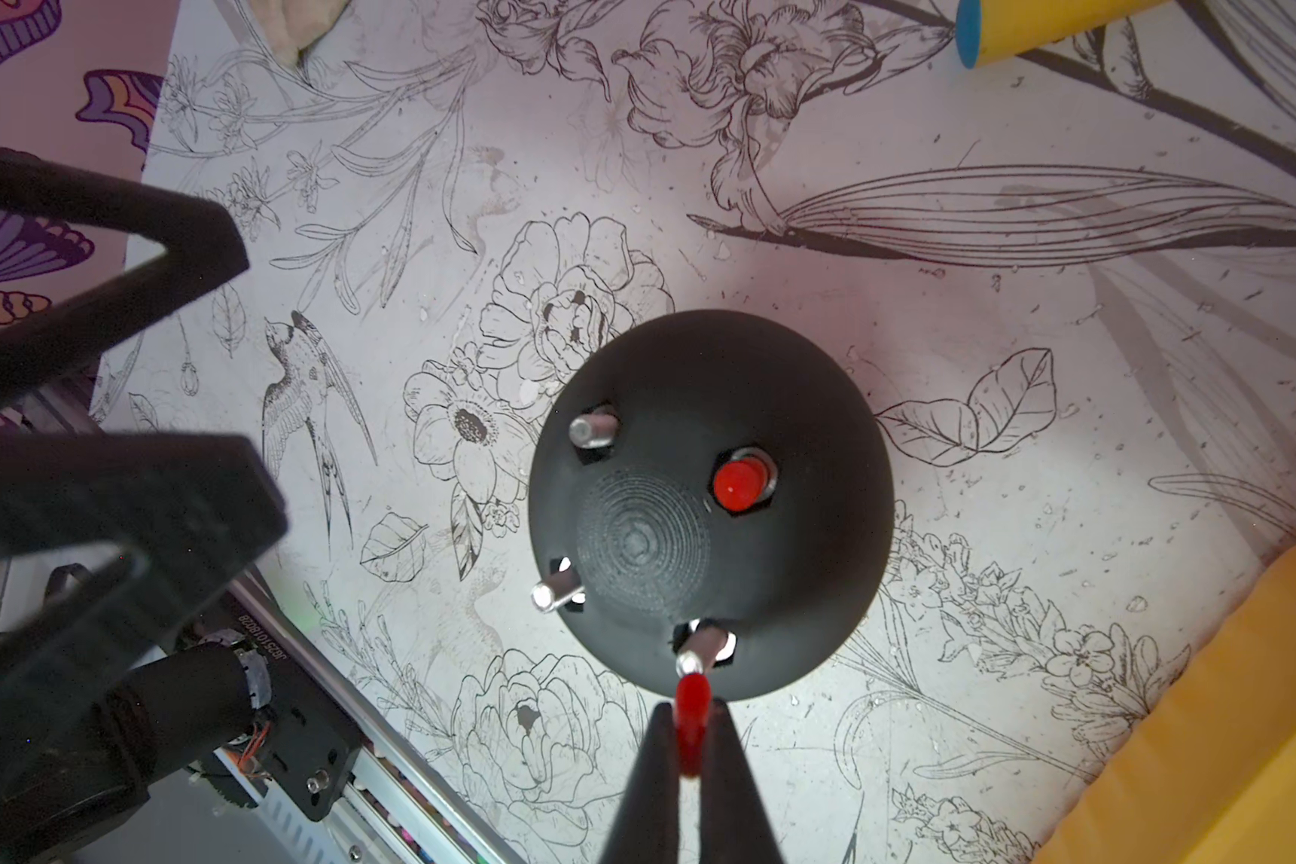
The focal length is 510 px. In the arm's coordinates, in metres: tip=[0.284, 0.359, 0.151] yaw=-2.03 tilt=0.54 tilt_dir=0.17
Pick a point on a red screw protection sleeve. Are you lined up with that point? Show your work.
Red screw protection sleeve: at (690, 725)
Going straight down, the gripper lands at: (731, 663)
Offset right in the picture ≈ 0.003 m
Offset up in the picture ≈ 0.006 m (as if seen from straight overhead; perspective puts the point's pixel below the landing spot)
Picture right, in the arm's axes = (cos(yaw), sin(yaw)) = (cos(-2.03), sin(-2.03)) = (-0.443, -0.896)
Picture up, in the arm's axes = (-sin(yaw), cos(yaw)) = (0.896, -0.443)
Move = offset right × picture right + offset up × picture up = 0.003 × (-0.443, -0.896) + 0.006 × (0.896, -0.443) = (0.004, -0.005) m
Goal = tip + move = (0.284, 0.359) + (0.004, -0.005) = (0.288, 0.354) m
Length of the move = √(0.004² + (-0.005)²) = 0.006 m
Lined up (within 0.02 m)? 0.006 < 0.02, so yes
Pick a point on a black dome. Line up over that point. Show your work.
Black dome: at (709, 502)
Going straight down, the gripper lands at: (731, 663)
Offset right in the picture ≈ -0.003 m
Offset up in the picture ≈ 0.038 m
Picture right, in the arm's axes = (cos(yaw), sin(yaw)) = (cos(-2.03), sin(-2.03)) = (-0.443, -0.896)
Picture up, in the arm's axes = (-sin(yaw), cos(yaw)) = (0.896, -0.443)
Move = offset right × picture right + offset up × picture up = -0.003 × (-0.443, -0.896) + 0.038 × (0.896, -0.443) = (0.035, -0.014) m
Goal = tip + move = (0.284, 0.359) + (0.035, -0.014) = (0.319, 0.345) m
Length of the move = √(0.035² + (-0.014)²) = 0.038 m
Lined up already (within 0.02 m)? 0.038 ≥ 0.02, so no
